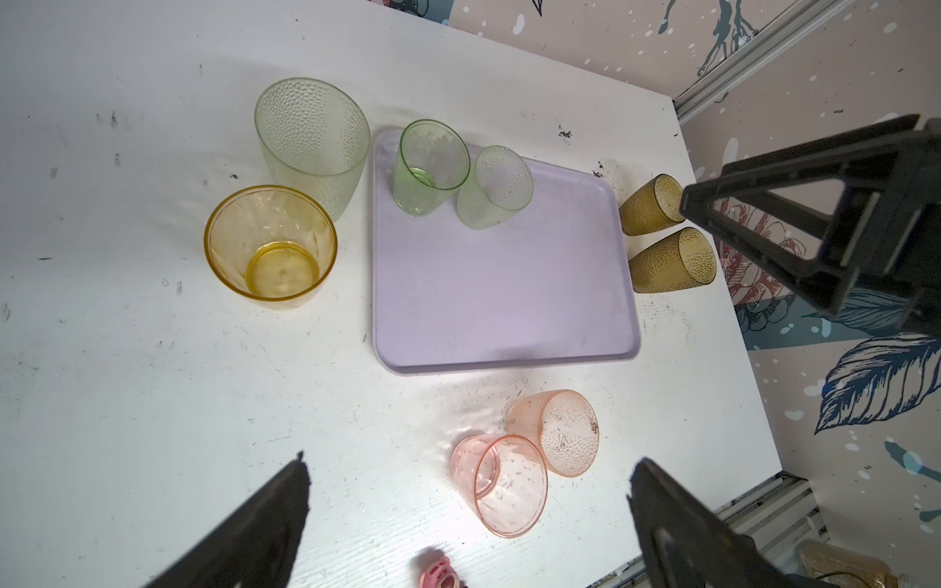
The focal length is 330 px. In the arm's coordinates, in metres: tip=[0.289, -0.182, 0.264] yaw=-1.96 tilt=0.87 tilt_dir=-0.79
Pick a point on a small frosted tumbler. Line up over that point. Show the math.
Small frosted tumbler: pixel (498, 466)
Spot straight below the gripper: (351, 425)
Error right in the picture ≈ 0.149 m
Error up in the picture ≈ -0.042 m
Picture right, in the arm's axes = (cos(yaw), sin(yaw)) = (cos(-1.96), sin(-1.96)) = (-0.379, -0.925)
Picture up, in the arm's axes = (-sin(yaw), cos(yaw)) = (0.925, -0.379)
Move = error right × picture right + error up × picture up = 0.149 × (-0.379, -0.925) + (-0.042) × (0.925, -0.379) = (-0.095, -0.122) m
Target = tip + move = (0.289, -0.182) + (-0.095, -0.122) = (0.194, -0.304) m
Length of the move = √((-0.095)² + (-0.122)²) = 0.155 m
Lined up to begin with (within 0.02 m)? 0.155 ≥ 0.02, so no
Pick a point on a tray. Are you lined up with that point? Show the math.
Tray: pixel (514, 295)
Spot straight below the gripper: (351, 425)
Error right in the picture ≈ 0.183 m
Error up in the picture ≈ 0.140 m
Picture right, in the arm's axes = (cos(yaw), sin(yaw)) = (cos(-1.96), sin(-1.96)) = (-0.379, -0.925)
Picture up, in the arm's axes = (-sin(yaw), cos(yaw)) = (0.925, -0.379)
Move = error right × picture right + error up × picture up = 0.183 × (-0.379, -0.925) + 0.140 × (0.925, -0.379) = (0.060, -0.222) m
Target = tip + move = (0.289, -0.182) + (0.060, -0.222) = (0.349, -0.404) m
Length of the move = √(0.060² + (-0.222)²) = 0.230 m
Lined up (within 0.02 m)? 0.230 ≥ 0.02, so no
